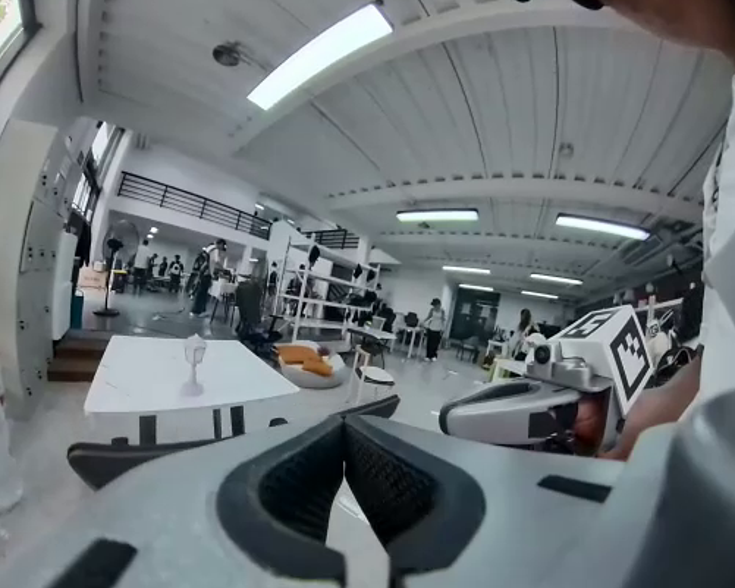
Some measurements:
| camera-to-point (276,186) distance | 10.4 ft |
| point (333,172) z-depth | 9.8 ft |
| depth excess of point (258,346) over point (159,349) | 6.7 ft |
